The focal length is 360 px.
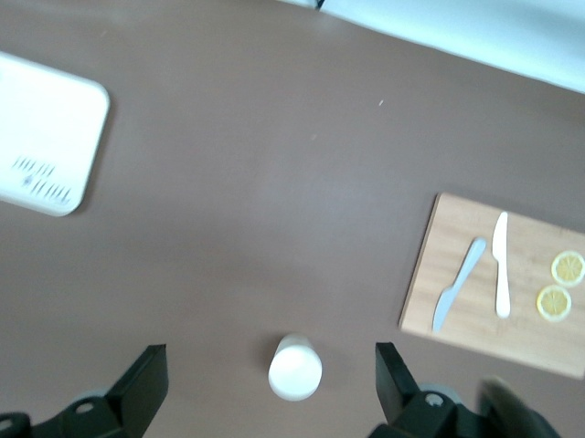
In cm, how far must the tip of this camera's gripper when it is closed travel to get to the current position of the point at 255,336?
46.0

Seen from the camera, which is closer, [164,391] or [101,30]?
[164,391]

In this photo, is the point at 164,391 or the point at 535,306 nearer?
the point at 164,391

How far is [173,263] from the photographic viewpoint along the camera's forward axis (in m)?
0.592

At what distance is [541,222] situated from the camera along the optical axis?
0.596 m

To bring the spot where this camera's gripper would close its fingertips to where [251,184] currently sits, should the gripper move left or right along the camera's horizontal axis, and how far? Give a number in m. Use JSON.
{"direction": "left", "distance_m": 0.061}

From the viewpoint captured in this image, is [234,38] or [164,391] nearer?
[164,391]

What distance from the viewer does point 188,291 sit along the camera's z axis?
0.594 m

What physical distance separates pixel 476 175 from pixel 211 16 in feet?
1.696

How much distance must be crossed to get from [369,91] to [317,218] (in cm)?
22.9

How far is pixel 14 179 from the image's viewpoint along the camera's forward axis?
0.575 m

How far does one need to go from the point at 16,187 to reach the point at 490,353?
2.772 feet

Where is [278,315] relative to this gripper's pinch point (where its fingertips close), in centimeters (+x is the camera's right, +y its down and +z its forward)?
(-1.7, 10.1, 43.6)

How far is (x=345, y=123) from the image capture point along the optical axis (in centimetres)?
59.0

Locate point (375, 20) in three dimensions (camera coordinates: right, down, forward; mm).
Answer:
(134, -333, 584)

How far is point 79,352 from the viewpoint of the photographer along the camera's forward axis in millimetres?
594

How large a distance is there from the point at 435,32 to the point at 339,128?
227 mm

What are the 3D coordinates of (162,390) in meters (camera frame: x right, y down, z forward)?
(-0.055, 0.070, 0.145)

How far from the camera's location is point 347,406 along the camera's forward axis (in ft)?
1.992

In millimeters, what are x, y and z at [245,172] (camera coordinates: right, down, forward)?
(-82, -81, 589)

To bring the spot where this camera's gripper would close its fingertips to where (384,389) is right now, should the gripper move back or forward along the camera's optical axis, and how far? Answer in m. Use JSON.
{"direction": "back", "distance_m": 0.029}

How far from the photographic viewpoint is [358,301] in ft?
1.972

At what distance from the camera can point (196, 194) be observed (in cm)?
58.9

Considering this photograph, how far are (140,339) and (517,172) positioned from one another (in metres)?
0.702

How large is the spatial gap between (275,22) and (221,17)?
0.293 ft
